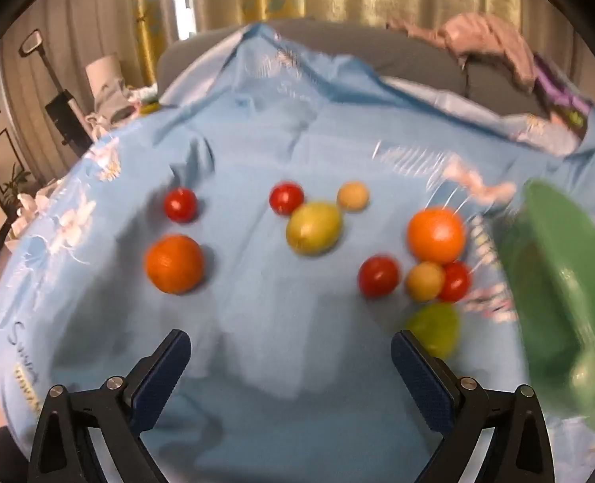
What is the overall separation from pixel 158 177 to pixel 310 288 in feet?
0.582

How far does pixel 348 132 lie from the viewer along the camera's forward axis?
30.1 cm

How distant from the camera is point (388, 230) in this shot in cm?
19.2

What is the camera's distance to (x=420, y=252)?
154 millimetres

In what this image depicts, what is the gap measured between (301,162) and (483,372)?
238mm

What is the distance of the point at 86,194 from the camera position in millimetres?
237

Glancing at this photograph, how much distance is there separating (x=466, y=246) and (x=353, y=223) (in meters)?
0.095

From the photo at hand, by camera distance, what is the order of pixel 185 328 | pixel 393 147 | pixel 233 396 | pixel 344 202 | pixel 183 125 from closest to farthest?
pixel 233 396 < pixel 185 328 < pixel 344 202 < pixel 393 147 < pixel 183 125

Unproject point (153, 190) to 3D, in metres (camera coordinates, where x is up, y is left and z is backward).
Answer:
(0.048, 0.127, -0.188)

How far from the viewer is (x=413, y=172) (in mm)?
230

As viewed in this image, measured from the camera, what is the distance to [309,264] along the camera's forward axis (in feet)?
0.563

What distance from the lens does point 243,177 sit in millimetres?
243

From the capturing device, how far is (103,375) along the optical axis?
0.102 m

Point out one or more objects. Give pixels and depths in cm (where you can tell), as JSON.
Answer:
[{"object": "green bowl", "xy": [557, 267]}, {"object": "yellow-green lemon", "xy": [313, 228], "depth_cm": 15.9}]

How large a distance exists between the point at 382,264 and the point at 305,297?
0.053 metres

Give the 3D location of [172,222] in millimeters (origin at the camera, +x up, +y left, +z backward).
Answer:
(19, 113, -199)

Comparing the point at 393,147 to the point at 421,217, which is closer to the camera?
the point at 421,217

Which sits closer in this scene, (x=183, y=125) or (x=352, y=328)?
(x=352, y=328)
